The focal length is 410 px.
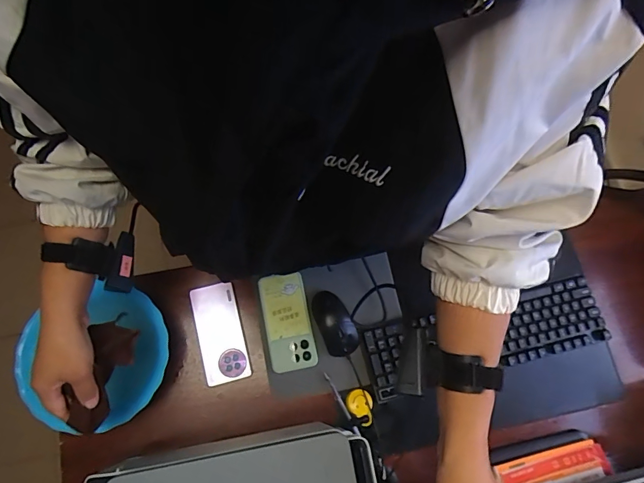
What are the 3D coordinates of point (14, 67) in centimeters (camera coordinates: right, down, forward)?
(-18.3, -10.3, 23.0)

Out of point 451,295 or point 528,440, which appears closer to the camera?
point 451,295

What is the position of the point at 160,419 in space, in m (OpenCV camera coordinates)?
(-0.265, 0.292, 0.647)

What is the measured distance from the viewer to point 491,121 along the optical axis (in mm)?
223

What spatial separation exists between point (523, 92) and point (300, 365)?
1.854ft

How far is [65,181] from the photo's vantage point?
0.39 m

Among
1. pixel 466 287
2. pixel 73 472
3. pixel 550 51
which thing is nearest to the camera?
pixel 550 51

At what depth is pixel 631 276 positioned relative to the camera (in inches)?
33.94

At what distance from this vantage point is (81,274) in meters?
0.43

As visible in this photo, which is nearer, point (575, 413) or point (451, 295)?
point (451, 295)

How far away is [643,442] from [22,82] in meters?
1.00

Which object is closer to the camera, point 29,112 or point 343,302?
point 29,112

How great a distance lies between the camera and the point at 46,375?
0.42 meters

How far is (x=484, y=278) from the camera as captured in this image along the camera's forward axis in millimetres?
380

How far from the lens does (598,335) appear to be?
75.1 centimetres

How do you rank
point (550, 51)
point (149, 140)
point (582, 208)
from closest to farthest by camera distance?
point (550, 51) → point (149, 140) → point (582, 208)

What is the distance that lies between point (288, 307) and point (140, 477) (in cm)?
32.9

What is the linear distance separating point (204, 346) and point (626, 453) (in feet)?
2.45

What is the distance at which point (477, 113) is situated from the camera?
22.0cm

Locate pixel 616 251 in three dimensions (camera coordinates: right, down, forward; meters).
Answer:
(0.614, 0.022, 0.891)

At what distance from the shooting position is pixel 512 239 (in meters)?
0.37

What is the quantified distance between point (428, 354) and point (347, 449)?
6.78 inches
